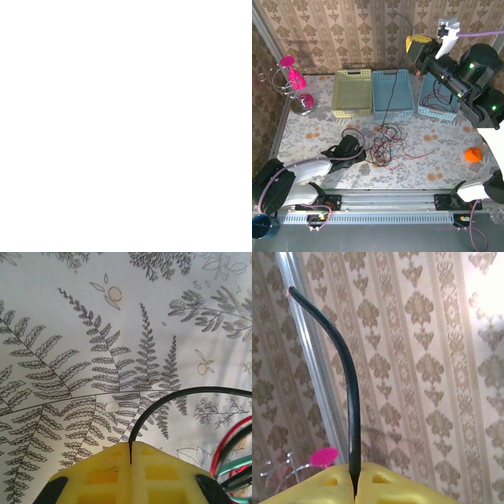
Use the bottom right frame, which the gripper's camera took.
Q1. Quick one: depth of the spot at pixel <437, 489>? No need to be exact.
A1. 83 cm.

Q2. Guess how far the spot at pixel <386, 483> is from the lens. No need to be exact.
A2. 8 cm.

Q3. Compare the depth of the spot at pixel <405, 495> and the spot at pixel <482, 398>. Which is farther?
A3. The spot at pixel <482, 398>.

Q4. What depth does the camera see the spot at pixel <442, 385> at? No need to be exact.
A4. 69 cm.

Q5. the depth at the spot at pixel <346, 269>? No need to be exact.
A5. 73 cm.

